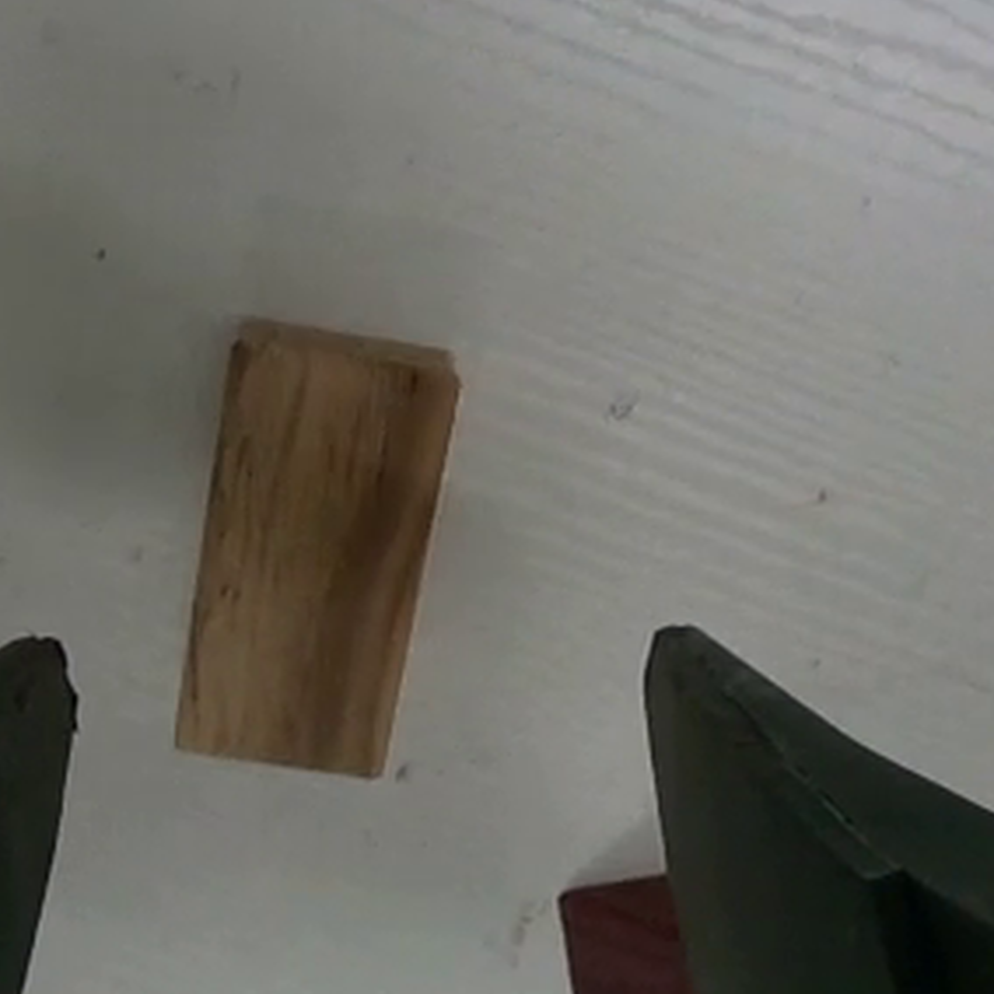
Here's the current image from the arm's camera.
Prompt: If you tore the picture into two strips with a vertical tear separating the reddish-brown block seen at x=628, y=981 from the light tan block seen at x=320, y=551, which strip would the light tan block seen at x=320, y=551 be on, the left or right strip?
1) right 2) left
Response: 2)

Prompt: To tow the light tan block seen at x=320, y=551 farther from the reddish-brown block seen at x=628, y=981, which way should the robot drag it, left or right?
1) left 2) right
Response: 1)

